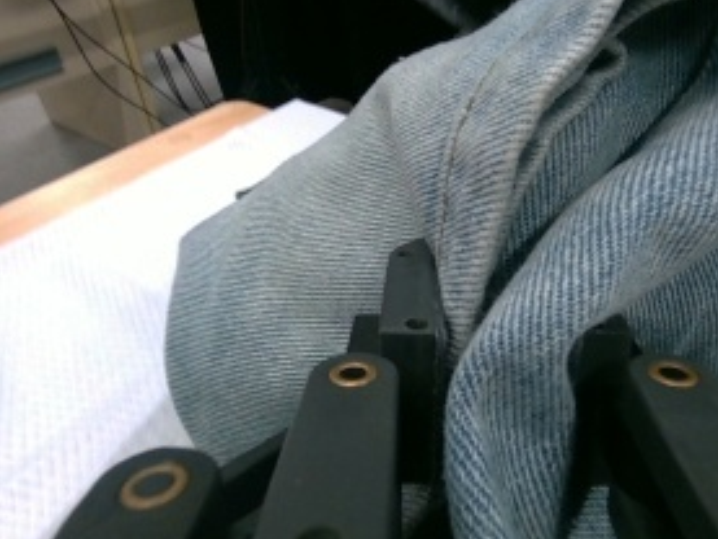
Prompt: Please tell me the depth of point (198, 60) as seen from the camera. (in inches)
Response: 72

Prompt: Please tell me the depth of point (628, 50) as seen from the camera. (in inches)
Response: 3

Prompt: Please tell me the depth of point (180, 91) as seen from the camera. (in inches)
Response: 70

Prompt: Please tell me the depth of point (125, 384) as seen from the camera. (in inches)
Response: 13

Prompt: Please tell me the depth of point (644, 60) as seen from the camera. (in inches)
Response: 3

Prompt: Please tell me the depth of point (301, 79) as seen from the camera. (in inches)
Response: 60

